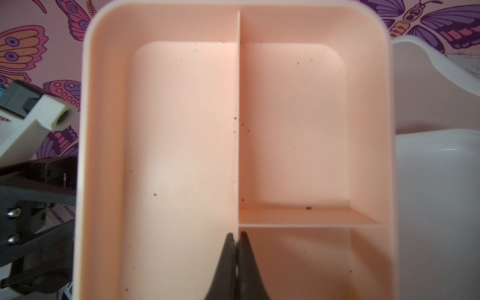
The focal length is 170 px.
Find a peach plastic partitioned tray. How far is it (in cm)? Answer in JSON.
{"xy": [235, 123], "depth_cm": 10.5}
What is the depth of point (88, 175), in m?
0.08
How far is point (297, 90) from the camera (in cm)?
10.8
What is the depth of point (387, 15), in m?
0.43
